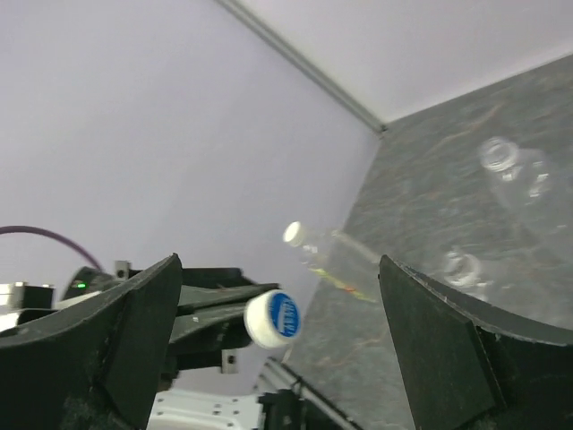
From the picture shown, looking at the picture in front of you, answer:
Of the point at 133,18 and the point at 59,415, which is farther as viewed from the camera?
the point at 133,18

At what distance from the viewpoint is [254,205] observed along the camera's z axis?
34.91 inches

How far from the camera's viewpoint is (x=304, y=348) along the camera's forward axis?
0.783m

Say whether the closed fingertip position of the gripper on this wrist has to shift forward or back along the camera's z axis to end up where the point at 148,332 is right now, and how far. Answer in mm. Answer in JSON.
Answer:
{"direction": "back", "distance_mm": 37}

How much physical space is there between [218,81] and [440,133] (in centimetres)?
53.6

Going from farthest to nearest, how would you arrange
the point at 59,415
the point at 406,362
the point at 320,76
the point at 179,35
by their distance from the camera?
the point at 320,76, the point at 179,35, the point at 406,362, the point at 59,415

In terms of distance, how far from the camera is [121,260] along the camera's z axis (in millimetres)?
753

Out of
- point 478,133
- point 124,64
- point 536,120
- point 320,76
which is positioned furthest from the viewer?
point 320,76

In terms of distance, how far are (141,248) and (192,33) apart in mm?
520

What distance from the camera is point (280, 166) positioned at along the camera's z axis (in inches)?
36.27

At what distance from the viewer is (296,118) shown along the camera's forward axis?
947mm

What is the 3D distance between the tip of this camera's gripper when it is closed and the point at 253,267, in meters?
0.744

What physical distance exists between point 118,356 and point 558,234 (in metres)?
0.445

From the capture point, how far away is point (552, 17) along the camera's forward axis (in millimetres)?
579

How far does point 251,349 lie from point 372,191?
49.9cm

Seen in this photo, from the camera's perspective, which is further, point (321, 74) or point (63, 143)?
point (321, 74)

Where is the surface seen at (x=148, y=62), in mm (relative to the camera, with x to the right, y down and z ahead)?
(-310, -347, 786)

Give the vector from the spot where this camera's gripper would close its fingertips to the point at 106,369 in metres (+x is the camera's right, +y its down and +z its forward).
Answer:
(-0.043, 0.018, -0.062)

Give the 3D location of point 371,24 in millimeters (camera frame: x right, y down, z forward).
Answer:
(187, -415, 754)

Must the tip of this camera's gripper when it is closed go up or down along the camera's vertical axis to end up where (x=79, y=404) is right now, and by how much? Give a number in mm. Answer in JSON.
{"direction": "down", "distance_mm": 20}

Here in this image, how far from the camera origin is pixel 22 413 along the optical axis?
0.062m

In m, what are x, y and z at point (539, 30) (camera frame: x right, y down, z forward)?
(0.445, -0.323, 0.607)

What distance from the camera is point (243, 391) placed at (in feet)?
2.810

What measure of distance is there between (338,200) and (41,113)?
2.386 feet

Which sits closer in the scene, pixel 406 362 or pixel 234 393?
pixel 406 362

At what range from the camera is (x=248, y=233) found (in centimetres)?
87.7

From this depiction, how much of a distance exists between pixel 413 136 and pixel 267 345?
2.599 feet
